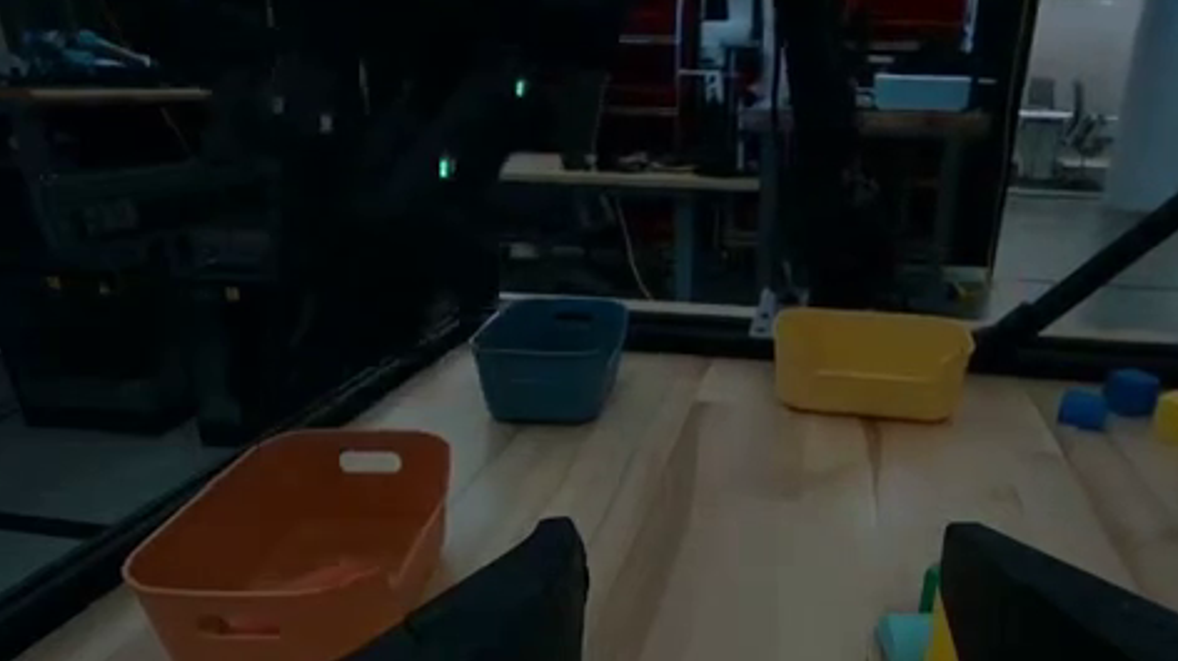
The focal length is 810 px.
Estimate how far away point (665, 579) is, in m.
0.419
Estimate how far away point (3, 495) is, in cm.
207.4
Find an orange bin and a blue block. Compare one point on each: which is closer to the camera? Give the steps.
Orange bin: at (285, 567), depth ≈ 41.2 cm
Blue block: at (1134, 387), depth ≈ 63.5 cm
Depths: 41.2 < 63.5
Closer: orange bin
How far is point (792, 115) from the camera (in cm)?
63.9
